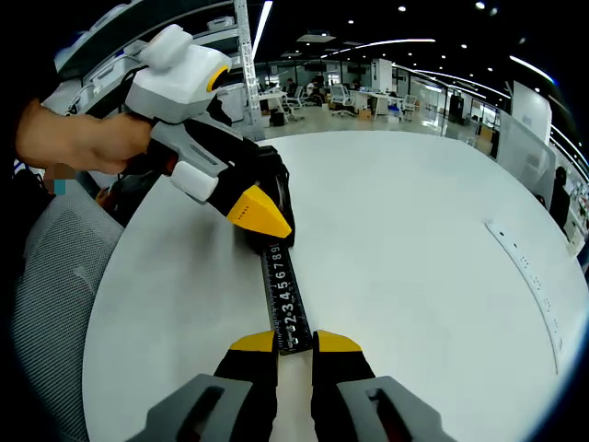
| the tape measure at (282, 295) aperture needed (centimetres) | 2.2 |
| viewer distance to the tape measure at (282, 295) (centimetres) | 12.7 |
